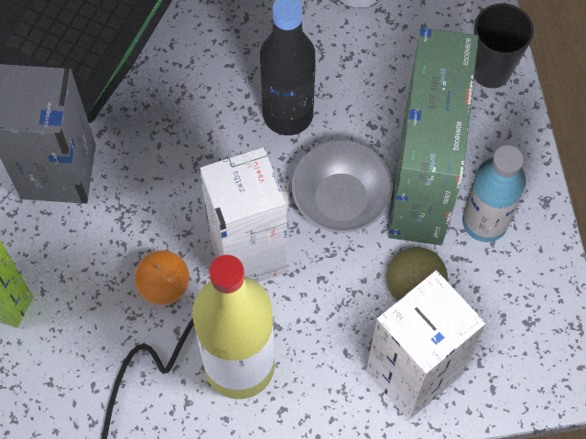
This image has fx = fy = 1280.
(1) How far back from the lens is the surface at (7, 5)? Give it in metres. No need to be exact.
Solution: 1.5
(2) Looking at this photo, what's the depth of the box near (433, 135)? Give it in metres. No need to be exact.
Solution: 1.3
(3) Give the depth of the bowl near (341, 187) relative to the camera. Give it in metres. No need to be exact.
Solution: 1.5
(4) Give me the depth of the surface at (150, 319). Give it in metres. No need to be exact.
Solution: 1.4
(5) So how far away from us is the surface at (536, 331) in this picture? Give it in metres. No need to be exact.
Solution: 1.4
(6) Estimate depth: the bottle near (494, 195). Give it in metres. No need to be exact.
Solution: 1.3
